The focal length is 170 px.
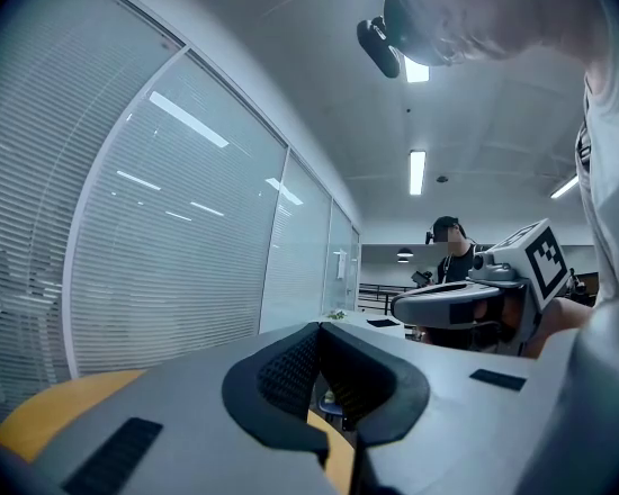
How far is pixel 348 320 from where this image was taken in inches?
78.23

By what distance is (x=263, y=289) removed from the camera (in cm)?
129.0

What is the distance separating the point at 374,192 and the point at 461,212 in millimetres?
2370

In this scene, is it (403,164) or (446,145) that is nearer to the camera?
(446,145)

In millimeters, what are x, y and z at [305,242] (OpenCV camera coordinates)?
(-43, -55, 1843)

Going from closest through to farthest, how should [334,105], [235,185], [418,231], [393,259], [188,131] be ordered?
[188,131]
[235,185]
[334,105]
[418,231]
[393,259]

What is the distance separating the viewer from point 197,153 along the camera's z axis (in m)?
0.79

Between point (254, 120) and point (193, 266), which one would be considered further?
point (254, 120)

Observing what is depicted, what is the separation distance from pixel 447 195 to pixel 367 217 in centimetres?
224.4

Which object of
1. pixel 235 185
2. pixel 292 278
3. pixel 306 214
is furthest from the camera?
pixel 306 214

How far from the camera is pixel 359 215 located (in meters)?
4.06

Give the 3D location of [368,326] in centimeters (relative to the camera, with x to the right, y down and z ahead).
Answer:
(65.7, 90.1, 175.6)

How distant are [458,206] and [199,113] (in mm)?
5158

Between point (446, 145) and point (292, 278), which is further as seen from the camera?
point (446, 145)

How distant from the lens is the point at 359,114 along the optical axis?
223.7cm

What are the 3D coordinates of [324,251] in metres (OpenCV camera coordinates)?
(0.205, 0.054, 2.291)

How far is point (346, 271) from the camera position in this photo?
10.275 feet

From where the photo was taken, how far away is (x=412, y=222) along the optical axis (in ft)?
12.72

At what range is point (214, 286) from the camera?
3.061 ft

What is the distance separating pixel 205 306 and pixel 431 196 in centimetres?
500.9

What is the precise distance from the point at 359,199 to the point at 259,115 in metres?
3.42

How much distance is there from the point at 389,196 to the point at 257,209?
4.06m

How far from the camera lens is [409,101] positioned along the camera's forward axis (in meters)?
1.85
